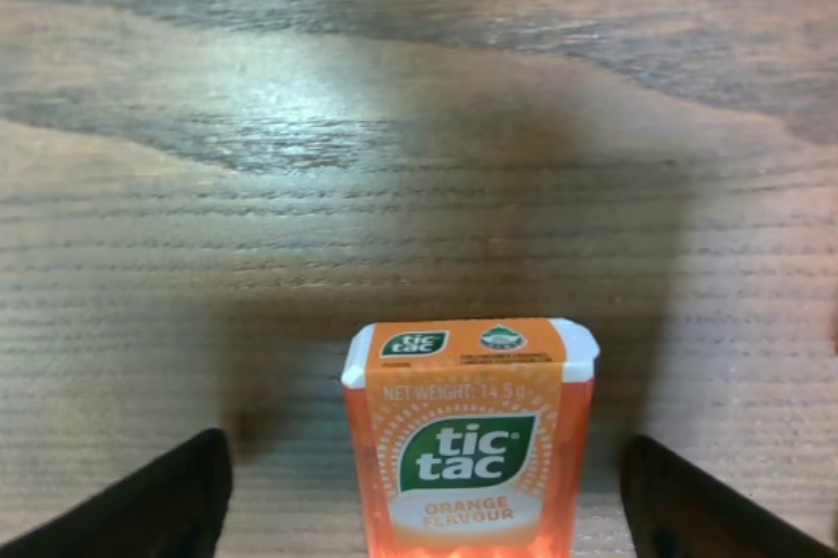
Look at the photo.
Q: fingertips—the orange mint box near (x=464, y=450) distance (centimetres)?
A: My estimate: 2.5 cm.
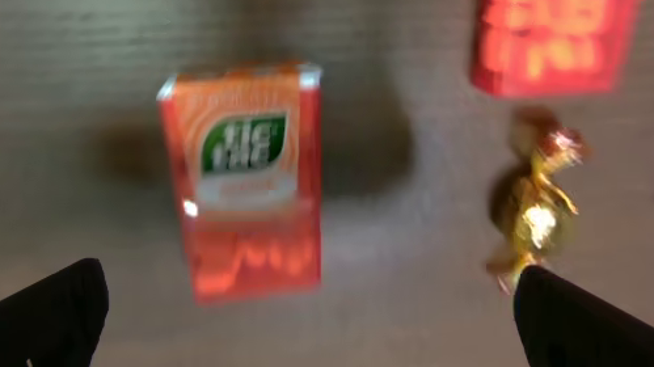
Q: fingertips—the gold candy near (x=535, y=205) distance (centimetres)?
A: My estimate: 8.3 cm.
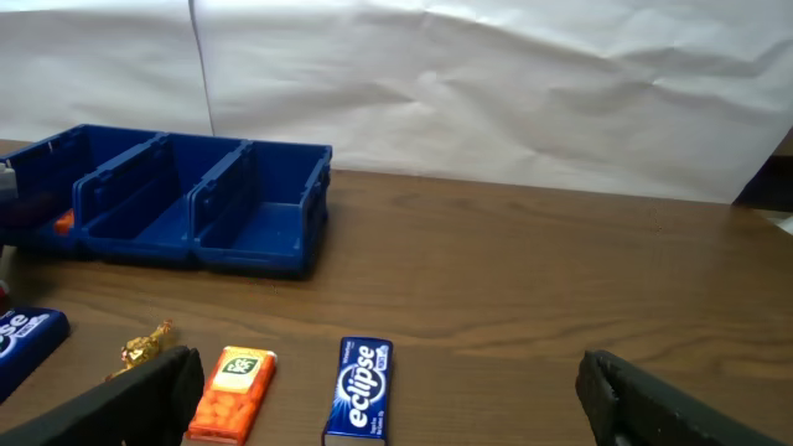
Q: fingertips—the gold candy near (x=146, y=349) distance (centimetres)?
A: My estimate: 26.0 cm.
